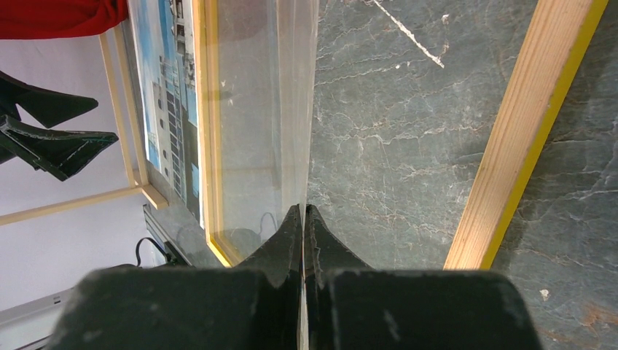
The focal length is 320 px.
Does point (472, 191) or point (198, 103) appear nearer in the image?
point (472, 191)

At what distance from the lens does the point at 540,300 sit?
0.494ft

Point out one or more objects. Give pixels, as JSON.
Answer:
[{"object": "clear sheet", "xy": [255, 109]}]

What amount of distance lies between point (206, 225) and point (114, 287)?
433mm

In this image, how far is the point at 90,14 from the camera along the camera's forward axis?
21.35 inches

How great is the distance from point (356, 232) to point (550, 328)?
0.123 metres

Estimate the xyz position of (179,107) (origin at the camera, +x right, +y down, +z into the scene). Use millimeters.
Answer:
(-190, -102, 467)

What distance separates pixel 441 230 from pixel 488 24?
108 mm

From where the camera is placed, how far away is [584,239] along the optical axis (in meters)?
0.133

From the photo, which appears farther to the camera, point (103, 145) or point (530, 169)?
point (103, 145)

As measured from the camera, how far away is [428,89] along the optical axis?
170mm

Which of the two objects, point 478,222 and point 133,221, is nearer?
point 478,222

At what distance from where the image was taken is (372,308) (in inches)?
1.23

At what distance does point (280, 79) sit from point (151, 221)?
0.720 meters

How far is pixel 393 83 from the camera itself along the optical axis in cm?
18.6

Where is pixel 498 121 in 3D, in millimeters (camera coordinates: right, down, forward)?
(85, -24, 139)

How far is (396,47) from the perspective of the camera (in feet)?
0.592

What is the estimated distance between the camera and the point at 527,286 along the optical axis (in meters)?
0.154
